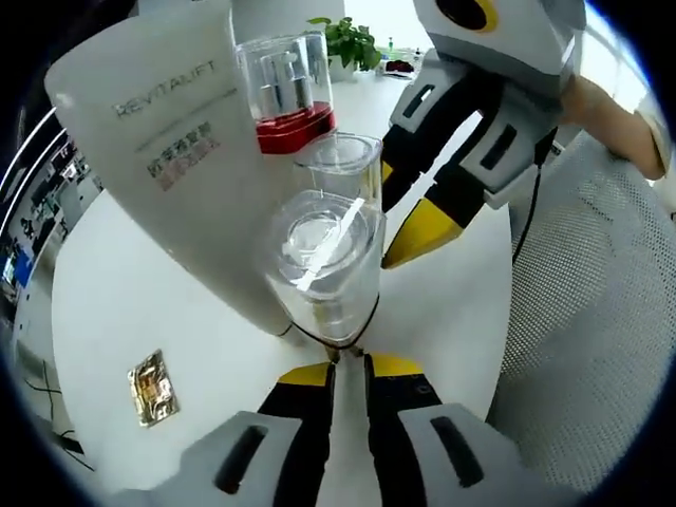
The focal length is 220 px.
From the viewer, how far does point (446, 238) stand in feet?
0.31

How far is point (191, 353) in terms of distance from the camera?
0.14 m

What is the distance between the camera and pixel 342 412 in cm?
11.8

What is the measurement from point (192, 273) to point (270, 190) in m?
0.04

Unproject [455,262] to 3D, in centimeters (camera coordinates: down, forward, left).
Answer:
(0.8, 18.2, -10.0)

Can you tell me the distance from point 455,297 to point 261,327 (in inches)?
5.70

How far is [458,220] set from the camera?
0.09m

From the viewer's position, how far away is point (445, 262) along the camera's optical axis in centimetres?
18.3

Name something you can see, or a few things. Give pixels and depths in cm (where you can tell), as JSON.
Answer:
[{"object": "short clear jar-like bottle", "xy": [322, 259]}, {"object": "red collar", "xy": [296, 132], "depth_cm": 7.5}, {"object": "round white table", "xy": [127, 306]}, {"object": "tall white tube printed REVITALIFT", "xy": [169, 158], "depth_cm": 3.9}, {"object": "small gold foil sachet", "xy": [153, 387]}, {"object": "slim clear bottle", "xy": [341, 169]}]

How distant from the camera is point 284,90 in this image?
0.219 ft

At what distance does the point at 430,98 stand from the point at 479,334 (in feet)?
0.54

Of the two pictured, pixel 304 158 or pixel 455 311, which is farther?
pixel 455 311

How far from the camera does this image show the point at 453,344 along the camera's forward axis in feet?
0.46

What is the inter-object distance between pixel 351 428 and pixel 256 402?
6.7 centimetres

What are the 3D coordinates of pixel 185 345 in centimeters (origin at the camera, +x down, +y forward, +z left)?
(8.1, 14.6, 13.7)

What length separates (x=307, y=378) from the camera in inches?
3.31

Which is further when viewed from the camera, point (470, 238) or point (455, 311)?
point (470, 238)

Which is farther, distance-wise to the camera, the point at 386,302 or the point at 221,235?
the point at 386,302
